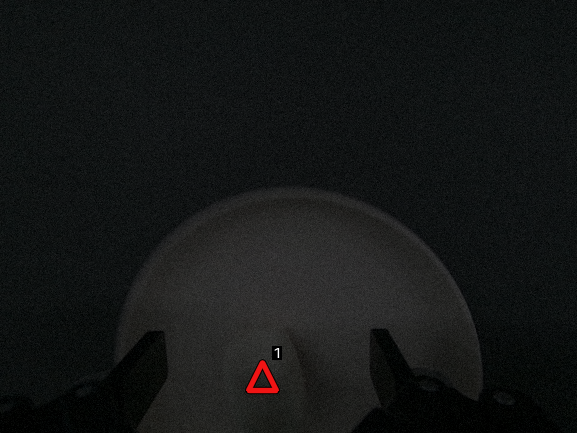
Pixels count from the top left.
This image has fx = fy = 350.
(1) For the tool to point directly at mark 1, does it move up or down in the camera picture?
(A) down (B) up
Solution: (A)
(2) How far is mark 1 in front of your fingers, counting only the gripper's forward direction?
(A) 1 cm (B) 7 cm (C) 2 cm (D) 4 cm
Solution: (D)
